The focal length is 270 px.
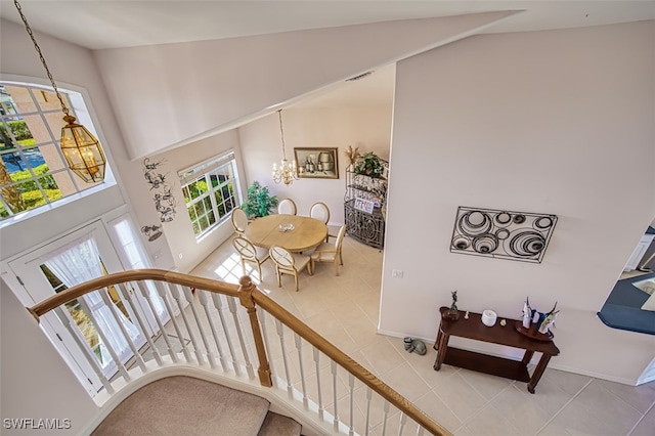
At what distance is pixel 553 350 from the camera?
9.39ft

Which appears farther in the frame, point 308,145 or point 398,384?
point 308,145

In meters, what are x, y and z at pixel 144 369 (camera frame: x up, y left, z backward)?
(-1.06, 1.27, -1.87)

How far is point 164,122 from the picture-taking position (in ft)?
10.4

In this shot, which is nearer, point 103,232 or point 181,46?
point 181,46

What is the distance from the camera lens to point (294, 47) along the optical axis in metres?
2.39

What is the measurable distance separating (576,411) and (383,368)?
2103 mm

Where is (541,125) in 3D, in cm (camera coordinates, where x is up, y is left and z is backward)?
(82, -189, -238)

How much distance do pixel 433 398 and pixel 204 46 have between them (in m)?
4.54

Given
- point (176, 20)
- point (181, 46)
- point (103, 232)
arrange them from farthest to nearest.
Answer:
point (103, 232) > point (181, 46) > point (176, 20)

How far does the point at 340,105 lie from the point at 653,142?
4751 mm

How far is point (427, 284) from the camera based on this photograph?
11.0 ft

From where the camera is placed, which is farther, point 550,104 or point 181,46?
point 181,46

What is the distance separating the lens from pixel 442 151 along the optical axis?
2.67m

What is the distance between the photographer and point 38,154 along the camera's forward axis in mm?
2844

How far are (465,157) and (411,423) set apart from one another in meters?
2.85

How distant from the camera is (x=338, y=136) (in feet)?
20.3

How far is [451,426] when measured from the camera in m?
2.88

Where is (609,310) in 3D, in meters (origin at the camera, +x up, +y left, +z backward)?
(-1.02, -3.10, -2.96)

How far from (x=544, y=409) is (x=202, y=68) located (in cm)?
522

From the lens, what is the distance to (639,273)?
3.35 m

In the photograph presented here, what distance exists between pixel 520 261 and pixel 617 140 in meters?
1.36

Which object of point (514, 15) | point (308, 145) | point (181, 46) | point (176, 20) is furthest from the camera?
point (308, 145)
